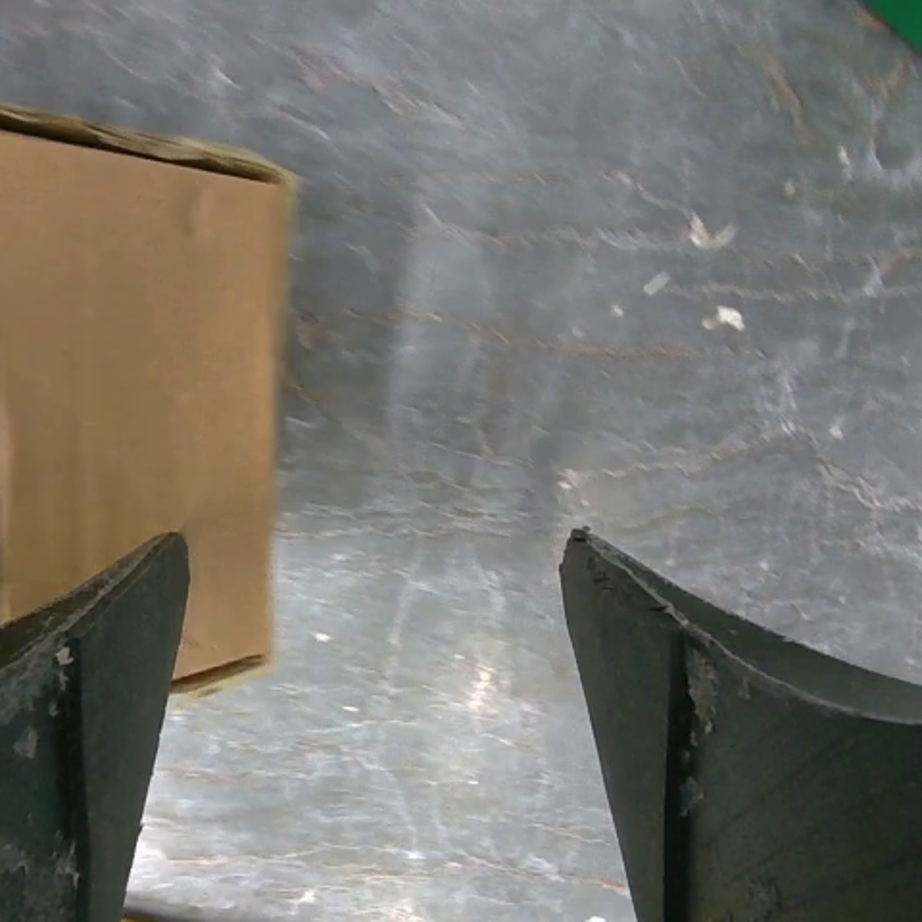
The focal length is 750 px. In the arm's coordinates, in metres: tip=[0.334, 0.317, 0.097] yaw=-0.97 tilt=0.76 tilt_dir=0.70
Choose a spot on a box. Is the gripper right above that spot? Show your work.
Box: pixel (70, 277)
Spot straight below the gripper: (400, 486)
Error right in the image ≈ -0.056 m
Error up in the image ≈ 0.054 m
Image right, in the arm's axes = (cos(yaw), sin(yaw)) = (cos(-0.97), sin(-0.97)) = (0.565, -0.825)
Image up, in the arm's axes = (-sin(yaw), cos(yaw)) = (0.825, 0.565)
Move = error right × image right + error up × image up = -0.056 × (0.565, -0.825) + 0.054 × (0.825, 0.565) = (0.013, 0.077) m
New position = tip + move = (0.334, 0.317) + (0.013, 0.077) = (0.347, 0.394) m
Length of the move = √(0.013² + 0.077²) = 0.078 m
Lined up (within 0.02 m)? 0.078 ≥ 0.02, so no
